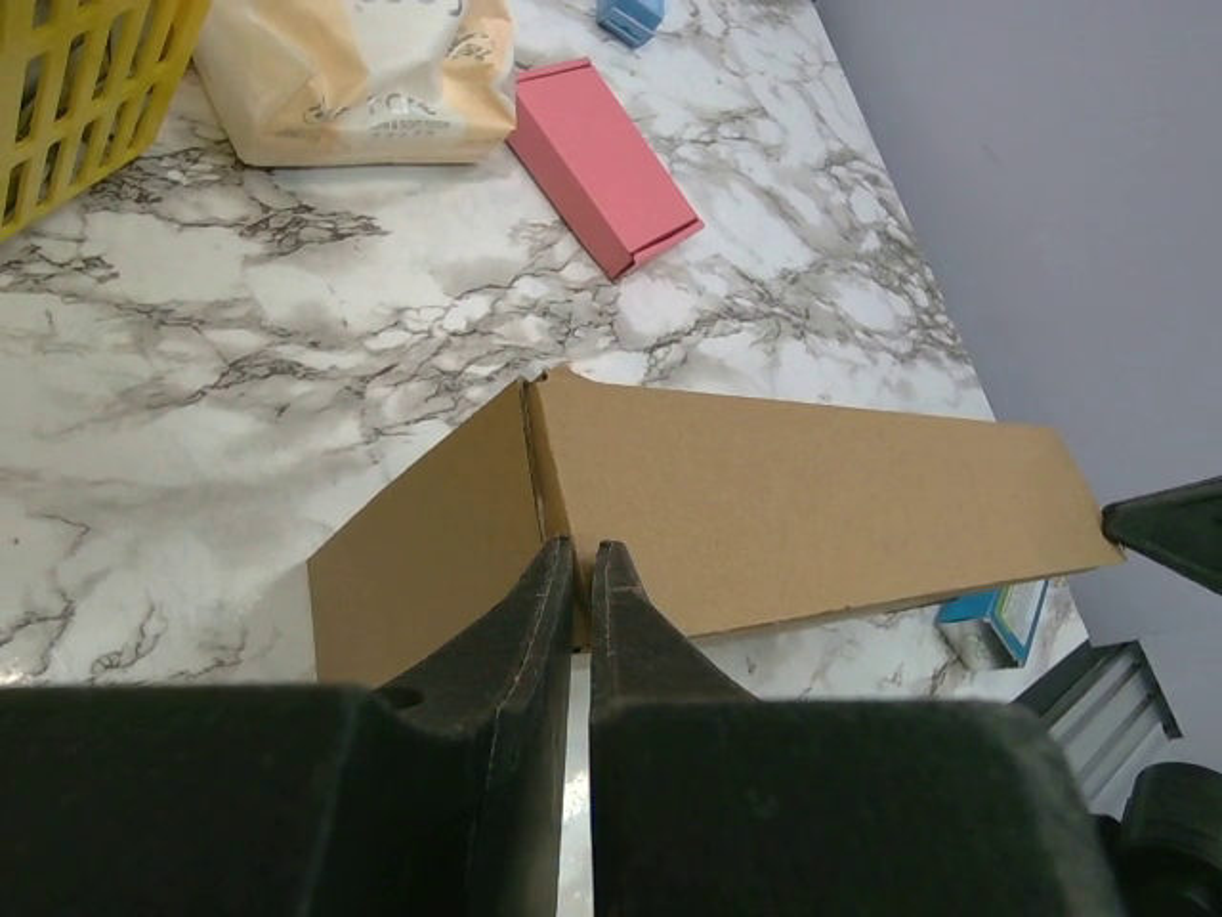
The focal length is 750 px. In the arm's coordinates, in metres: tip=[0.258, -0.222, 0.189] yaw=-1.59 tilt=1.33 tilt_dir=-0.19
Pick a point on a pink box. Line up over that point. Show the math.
Pink box: pixel (579, 144)
Spot straight below the gripper: (439, 624)
Offset right in the picture ≈ 0.091 m
Offset up in the picture ≈ 0.307 m
Picture right, in the arm's axes = (cos(yaw), sin(yaw)) = (cos(-1.59), sin(-1.59)) = (-0.019, -1.000)
Picture up, in the arm's axes = (-sin(yaw), cos(yaw)) = (1.000, -0.019)
Move = offset right * picture right + offset up * picture up = 0.091 * (-0.019, -1.000) + 0.307 * (1.000, -0.019) = (0.305, -0.097) m
New position = tip + move = (0.258, -0.222) + (0.305, -0.097) = (0.563, -0.319) m
Length of the move = sqrt(0.305^2 + (-0.097)^2) = 0.320 m
Lined up before the move (within 0.02 m)? 0.320 >= 0.02, so no
